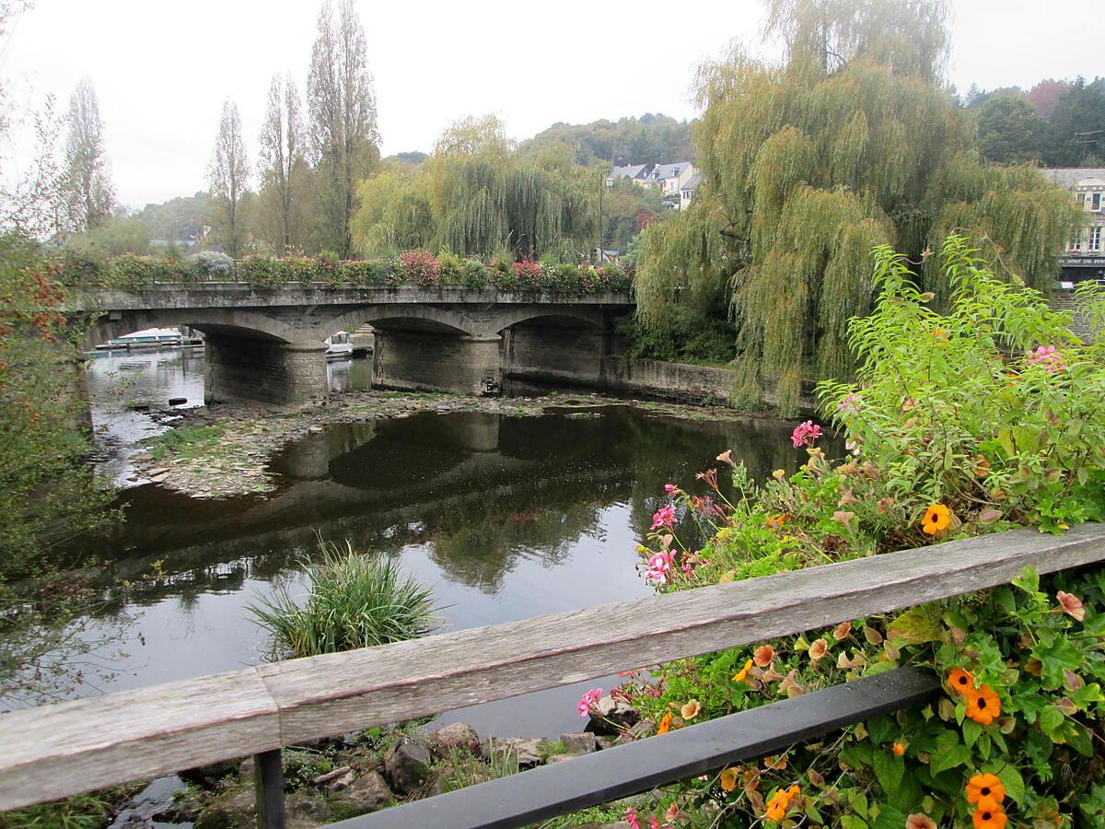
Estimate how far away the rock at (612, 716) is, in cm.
573.4
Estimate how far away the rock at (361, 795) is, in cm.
444.5
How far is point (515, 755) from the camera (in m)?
5.137
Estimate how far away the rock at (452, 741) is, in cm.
527.3
